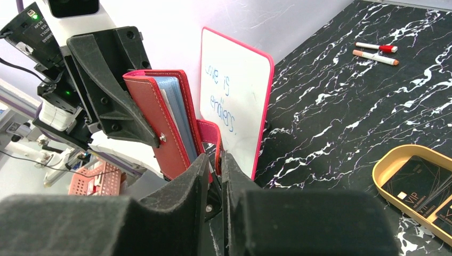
Question: Relative to the point where the closed fingertips meet, find the position of the dark card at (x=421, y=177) along the camera axes x right, y up, z backward. Give the answer in centimetres.
Answer: (32.5, -5.9, -22.3)

Question: vector from the fingertips to the wallet, camera axes (x right, y up, z backward), in centimetres?
Answer: (-3.9, 4.7, -1.2)

